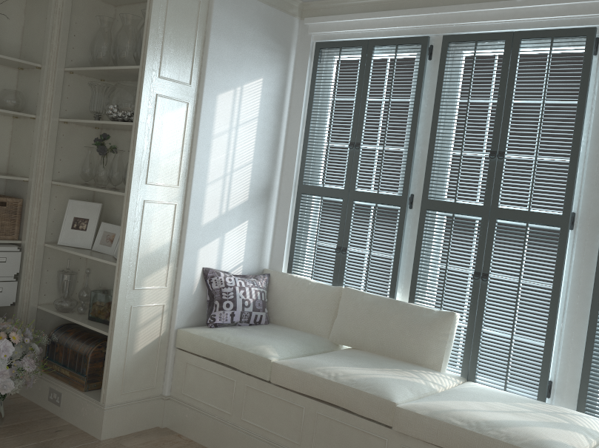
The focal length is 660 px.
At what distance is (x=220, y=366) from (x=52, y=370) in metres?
1.14

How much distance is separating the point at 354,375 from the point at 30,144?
2609 mm

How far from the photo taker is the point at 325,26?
14.3 feet

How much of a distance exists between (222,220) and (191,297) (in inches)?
20.5

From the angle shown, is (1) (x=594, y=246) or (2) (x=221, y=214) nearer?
(1) (x=594, y=246)

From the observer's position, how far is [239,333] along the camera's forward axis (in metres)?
3.94

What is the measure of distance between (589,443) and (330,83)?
2.68m

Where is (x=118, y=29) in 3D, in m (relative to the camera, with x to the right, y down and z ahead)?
(-1.13, -1.22, 4.13)

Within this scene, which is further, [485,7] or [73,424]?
[73,424]

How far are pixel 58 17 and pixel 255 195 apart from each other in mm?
1696

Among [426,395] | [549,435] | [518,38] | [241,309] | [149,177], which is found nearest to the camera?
[549,435]

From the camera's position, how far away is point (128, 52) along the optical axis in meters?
4.08

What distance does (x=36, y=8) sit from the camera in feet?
14.3

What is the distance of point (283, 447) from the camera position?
3.46 m

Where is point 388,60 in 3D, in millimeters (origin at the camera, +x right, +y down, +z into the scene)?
(562, -1032, 4117)

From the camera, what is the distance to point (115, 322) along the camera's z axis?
3724 millimetres

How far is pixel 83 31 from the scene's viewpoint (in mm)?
4351

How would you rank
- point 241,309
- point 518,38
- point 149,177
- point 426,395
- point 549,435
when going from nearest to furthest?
point 549,435 → point 426,395 → point 518,38 → point 149,177 → point 241,309

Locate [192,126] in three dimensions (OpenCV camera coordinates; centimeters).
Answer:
(-64, -58, 395)

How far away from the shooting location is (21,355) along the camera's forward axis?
12.1ft

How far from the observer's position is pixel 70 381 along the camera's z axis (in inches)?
158

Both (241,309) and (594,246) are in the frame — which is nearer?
(594,246)

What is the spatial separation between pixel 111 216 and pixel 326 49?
5.97 ft
